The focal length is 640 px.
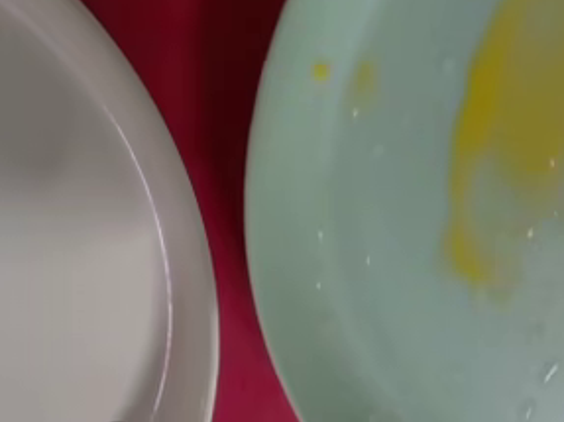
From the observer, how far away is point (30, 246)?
0.139m

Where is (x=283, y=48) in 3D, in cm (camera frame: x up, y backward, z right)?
(2.9, -11.6, 0.0)

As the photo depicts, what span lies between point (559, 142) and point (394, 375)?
0.060 m

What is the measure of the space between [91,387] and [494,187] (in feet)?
0.331

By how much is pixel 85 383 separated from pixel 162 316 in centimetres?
2.7

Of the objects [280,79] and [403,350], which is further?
[403,350]

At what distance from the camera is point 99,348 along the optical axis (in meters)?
0.145

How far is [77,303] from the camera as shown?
0.467 feet

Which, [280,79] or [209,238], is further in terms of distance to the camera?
[209,238]

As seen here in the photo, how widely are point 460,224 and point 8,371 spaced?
11.0 centimetres

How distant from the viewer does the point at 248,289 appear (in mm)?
147

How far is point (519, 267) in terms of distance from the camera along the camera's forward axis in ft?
0.459

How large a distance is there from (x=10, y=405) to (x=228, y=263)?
0.065 m

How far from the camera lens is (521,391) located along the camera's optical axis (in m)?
0.146

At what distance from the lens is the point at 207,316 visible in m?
0.141

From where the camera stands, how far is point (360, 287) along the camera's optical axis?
141 millimetres

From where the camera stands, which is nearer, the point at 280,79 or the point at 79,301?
the point at 280,79

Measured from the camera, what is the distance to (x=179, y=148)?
0.458ft

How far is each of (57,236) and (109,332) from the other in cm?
2.5

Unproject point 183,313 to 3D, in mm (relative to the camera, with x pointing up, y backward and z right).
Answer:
(-23, -142, -22)

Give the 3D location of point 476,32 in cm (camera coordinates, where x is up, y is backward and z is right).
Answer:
(3.4, -12.8, 3.7)
